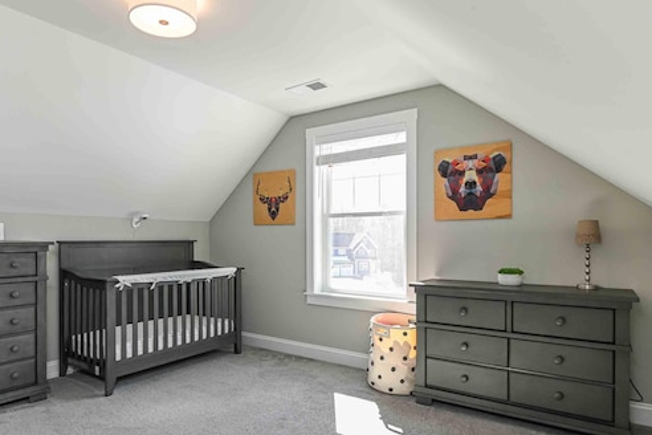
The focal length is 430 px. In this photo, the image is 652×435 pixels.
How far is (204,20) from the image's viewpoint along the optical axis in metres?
2.41

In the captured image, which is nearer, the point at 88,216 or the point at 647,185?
the point at 647,185

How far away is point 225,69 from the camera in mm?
3129

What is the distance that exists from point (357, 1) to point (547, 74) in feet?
3.36

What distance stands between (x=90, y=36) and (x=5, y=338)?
2.08 meters

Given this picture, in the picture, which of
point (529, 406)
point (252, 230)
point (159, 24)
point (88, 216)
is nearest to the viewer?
point (159, 24)

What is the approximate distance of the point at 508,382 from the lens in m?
2.70

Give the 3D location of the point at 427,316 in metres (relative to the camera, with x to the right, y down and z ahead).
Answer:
(0.70, 0.69, 2.98)

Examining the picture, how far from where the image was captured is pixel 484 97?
9.24 feet

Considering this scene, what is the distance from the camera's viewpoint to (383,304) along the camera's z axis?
3.68 meters

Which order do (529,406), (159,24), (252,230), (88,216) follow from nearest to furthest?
(159,24), (529,406), (88,216), (252,230)

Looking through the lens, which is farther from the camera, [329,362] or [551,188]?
[329,362]

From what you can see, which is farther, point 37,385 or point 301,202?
point 301,202

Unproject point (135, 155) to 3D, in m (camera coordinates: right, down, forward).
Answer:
(-1.63, -0.52, 3.58)

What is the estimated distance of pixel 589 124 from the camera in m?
1.91

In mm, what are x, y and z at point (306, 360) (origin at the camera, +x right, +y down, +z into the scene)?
(-188, 1360, 3999)

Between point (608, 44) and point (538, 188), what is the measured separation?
2.15m

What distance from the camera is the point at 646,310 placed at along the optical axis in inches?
109

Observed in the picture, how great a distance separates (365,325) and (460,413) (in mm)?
1151

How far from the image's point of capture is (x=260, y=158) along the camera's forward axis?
4.55m

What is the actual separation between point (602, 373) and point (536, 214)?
1.11 meters

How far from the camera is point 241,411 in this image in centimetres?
278

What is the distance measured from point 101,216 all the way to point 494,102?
11.3 feet
